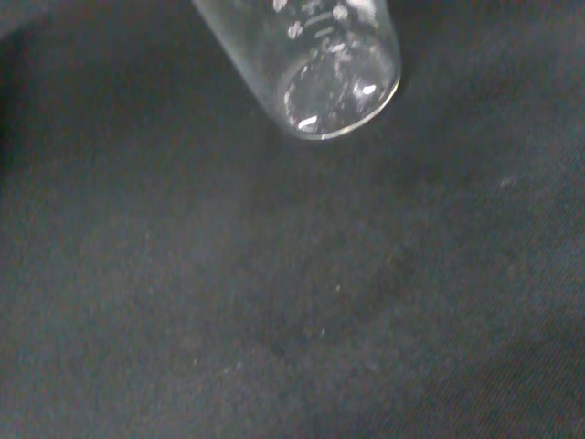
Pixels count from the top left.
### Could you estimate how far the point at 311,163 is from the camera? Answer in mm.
Around 183mm

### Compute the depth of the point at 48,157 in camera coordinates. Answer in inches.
Around 9.9in

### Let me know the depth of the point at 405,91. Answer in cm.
Around 18.3cm

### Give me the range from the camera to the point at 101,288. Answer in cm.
Around 19.0cm

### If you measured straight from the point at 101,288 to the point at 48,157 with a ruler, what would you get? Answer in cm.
Around 9.2cm

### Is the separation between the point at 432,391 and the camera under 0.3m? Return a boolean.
True

